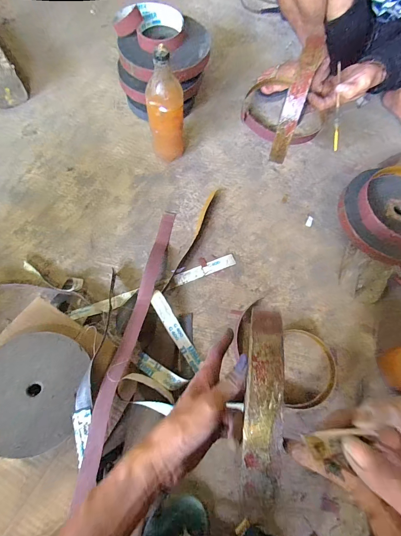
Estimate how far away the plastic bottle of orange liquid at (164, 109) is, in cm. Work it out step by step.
Opposite edges: (162, 44), (164, 161)
Actual size ≈ 26.3 cm
Size in pixels = √((164 - 162)² + (161 - 44)²) = 117 px
Focal length ≈ 280 px
Depth = focal length · actual size / size in pixels = 280 · 26.3 / 117 = 62.9 cm
